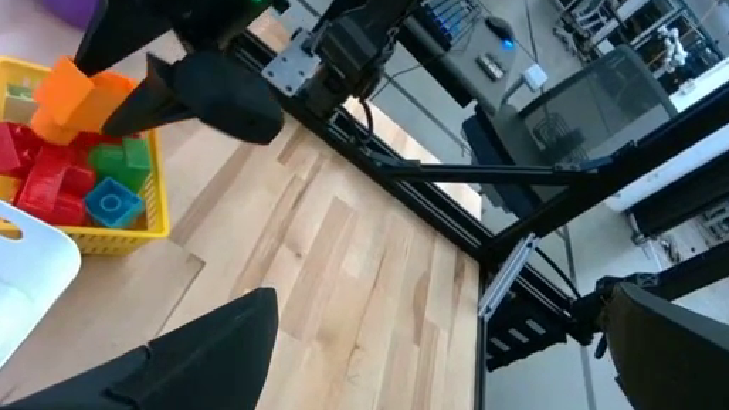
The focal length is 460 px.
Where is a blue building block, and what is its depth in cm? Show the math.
Position in the image: (115, 206)
Edges: (94, 188), (131, 221)
Apparent span = sqrt((131 - 94)^2 + (221 - 188)^2) = 50 px
True span: about 3.7 cm
Distance from the camera = focal length * true span / apparent span = 460 * 3.7 / 50 = 34.0 cm
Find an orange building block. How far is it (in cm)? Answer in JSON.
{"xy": [58, 135], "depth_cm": 32.1}
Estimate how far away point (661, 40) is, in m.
4.388
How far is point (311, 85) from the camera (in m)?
0.624
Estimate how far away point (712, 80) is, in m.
3.783
